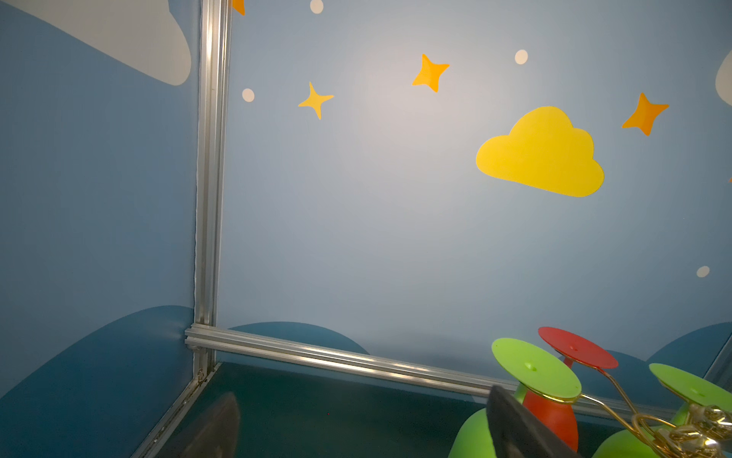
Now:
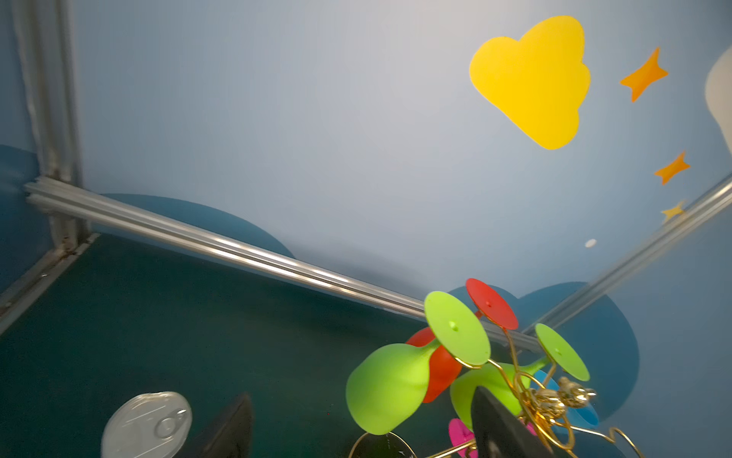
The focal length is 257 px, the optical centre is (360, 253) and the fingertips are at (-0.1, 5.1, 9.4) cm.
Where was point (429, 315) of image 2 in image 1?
[500, 359]
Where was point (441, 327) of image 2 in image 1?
[518, 369]
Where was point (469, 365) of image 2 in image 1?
[558, 398]
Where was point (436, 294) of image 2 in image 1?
[503, 340]
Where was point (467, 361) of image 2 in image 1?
[556, 395]
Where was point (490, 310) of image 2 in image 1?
[577, 354]
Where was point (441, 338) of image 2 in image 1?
[518, 376]
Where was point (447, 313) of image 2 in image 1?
[520, 355]
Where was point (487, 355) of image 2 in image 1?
[579, 390]
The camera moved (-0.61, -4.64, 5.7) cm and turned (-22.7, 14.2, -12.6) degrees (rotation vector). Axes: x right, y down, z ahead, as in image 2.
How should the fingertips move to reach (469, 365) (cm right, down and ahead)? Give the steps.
In image 1: (558, 398)
Lens distortion: small
With the camera's turn undone = (558, 398) rotated by (22.7, -14.2, 12.6) degrees = (436, 298)
Disparity in y = 298 − 365 = -67 px
Pixels from centre = 298 − 253 = 45 px
Depth = (focal length × move down − pixels from centre × move ahead) / disparity = (257 × (-4.64) − 45 × 5.7) / (-67) = (-1192.48 − 256.5) / (-67) = -1448.98 / (-67) = 21.6 cm
Right of the camera ≈ 9.2 cm
Down from the camera ≈ 8.6 cm
Offset = (right, down, depth) − fingertips = (9.2, 8.6, 21.6) − (-0.1, 5.1, 9.4) = (9.3, 3.5, 12.2) cm
Is that point where the fingertips would close? no
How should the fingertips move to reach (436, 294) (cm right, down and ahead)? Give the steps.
In image 1: (503, 340)
Lens distortion: small, but non-square pixels can throw off triangulation
Estimated depth ≈ 26.0 cm
Right of the camera ≈ 7.7 cm
Down from the camera ≈ 3.8 cm
Offset = (right, down, depth) − fingertips = (7.7, 3.8, 26.0) − (-0.1, 5.1, 9.4) = (7.8, -1.3, 16.6) cm
Is that point where the fingertips would close? no
